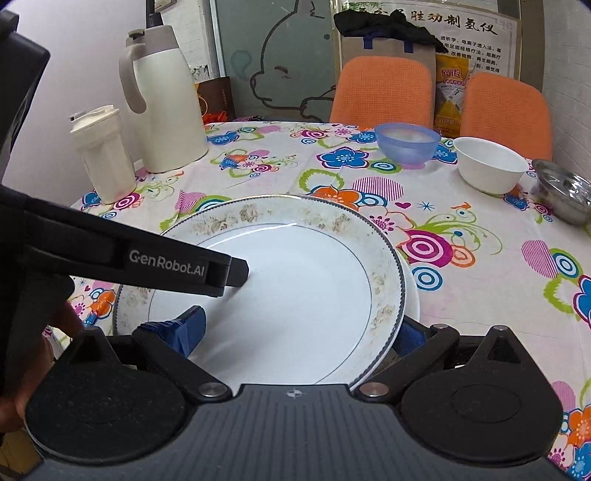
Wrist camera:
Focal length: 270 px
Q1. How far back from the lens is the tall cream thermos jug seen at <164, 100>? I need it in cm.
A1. 35.4

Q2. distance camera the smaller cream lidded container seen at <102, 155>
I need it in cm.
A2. 31.1

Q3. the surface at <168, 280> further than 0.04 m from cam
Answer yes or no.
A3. yes

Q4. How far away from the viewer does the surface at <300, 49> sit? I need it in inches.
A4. 49.0

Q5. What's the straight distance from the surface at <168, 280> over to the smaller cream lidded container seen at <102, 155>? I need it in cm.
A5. 35.3

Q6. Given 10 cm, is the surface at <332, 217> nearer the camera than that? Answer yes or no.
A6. no

